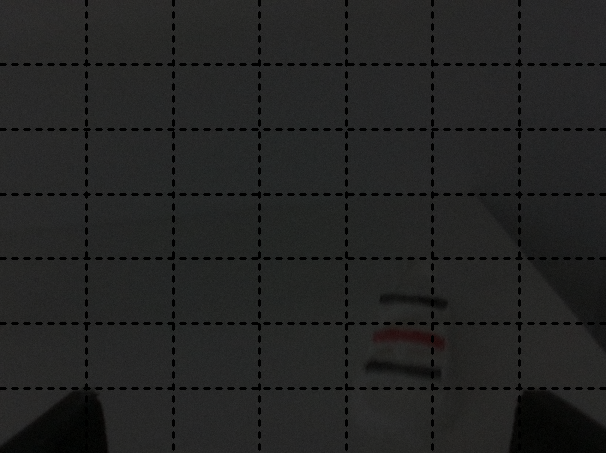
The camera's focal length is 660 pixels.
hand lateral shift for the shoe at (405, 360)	68 millimeters right
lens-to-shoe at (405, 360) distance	368 millimeters
